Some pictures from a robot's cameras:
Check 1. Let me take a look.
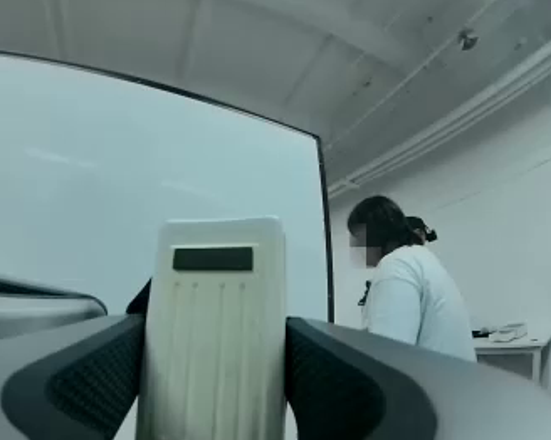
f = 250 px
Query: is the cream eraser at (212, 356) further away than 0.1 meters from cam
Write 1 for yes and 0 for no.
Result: 0
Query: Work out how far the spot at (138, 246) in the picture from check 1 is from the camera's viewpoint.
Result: 0.46 meters.
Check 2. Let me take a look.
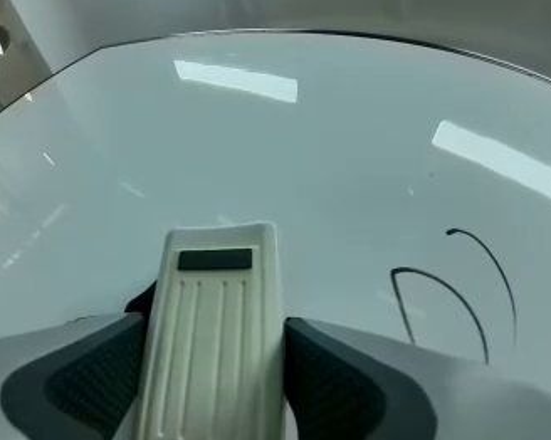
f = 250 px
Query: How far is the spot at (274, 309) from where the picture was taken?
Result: 0.09 meters.
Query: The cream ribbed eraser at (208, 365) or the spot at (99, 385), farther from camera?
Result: The cream ribbed eraser at (208, 365).
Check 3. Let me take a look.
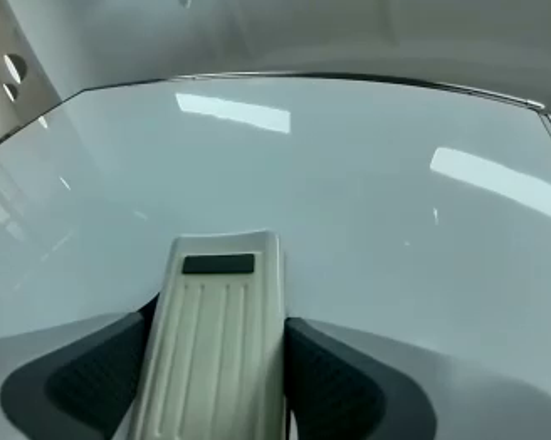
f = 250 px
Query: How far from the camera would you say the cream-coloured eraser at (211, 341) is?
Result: 0.08 meters.
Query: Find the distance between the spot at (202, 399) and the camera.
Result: 0.07 meters.
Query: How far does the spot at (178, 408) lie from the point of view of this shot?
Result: 0.07 meters.
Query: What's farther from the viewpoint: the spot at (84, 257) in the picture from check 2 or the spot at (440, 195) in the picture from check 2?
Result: The spot at (440, 195) in the picture from check 2.
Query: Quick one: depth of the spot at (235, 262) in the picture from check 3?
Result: 0.10 meters.
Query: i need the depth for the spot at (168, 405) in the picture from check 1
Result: 0.07 meters.
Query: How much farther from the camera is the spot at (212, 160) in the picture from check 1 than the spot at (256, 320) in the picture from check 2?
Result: 0.51 meters.
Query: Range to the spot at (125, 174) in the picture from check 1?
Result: 0.47 meters.
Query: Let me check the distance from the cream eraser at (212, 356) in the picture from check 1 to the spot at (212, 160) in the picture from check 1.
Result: 0.57 meters.
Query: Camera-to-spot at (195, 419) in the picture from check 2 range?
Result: 0.07 meters.
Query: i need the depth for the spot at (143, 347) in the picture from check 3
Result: 0.08 meters.
